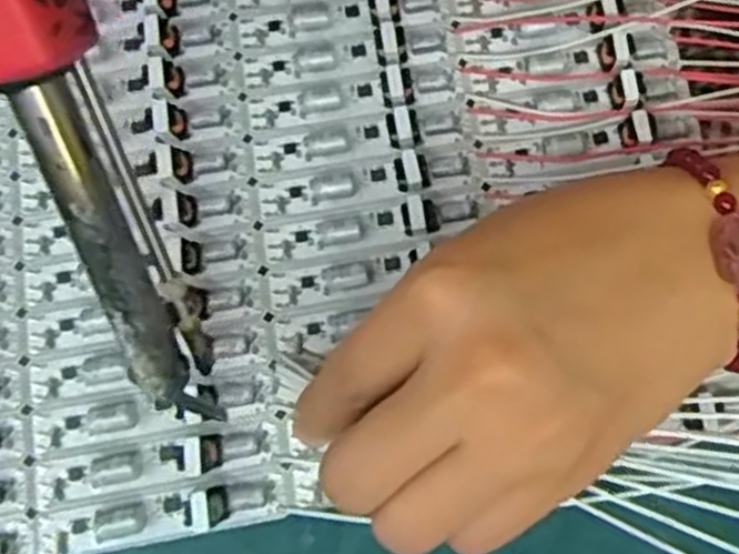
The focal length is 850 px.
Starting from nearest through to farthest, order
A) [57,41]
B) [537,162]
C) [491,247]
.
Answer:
[57,41]
[491,247]
[537,162]

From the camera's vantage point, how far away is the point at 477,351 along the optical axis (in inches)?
7.56

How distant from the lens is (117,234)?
21.0 cm

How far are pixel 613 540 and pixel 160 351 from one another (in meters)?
0.148

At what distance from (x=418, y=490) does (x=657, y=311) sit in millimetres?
72

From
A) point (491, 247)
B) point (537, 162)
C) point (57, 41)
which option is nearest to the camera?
point (57, 41)

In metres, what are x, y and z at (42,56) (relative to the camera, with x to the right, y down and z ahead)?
(-0.066, -0.046, 0.182)

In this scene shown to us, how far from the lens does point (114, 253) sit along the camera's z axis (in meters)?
0.212

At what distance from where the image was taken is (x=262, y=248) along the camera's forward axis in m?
0.283

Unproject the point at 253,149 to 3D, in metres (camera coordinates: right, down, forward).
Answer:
(-0.037, -0.043, 0.288)

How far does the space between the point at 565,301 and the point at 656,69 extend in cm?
12.5

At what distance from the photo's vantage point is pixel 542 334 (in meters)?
0.194

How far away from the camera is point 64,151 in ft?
0.657

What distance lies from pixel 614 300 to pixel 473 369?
40 mm

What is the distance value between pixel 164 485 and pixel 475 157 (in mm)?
140

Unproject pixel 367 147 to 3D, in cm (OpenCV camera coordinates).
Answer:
(0.0, -4.4, 28.4)

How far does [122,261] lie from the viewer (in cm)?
21.3

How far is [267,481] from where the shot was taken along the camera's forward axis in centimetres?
27.4

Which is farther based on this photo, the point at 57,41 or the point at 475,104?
the point at 475,104

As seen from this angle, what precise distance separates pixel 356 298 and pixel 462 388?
88 millimetres

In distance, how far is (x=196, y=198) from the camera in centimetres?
28.5

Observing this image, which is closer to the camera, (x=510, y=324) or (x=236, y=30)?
(x=510, y=324)

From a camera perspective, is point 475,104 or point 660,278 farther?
point 475,104
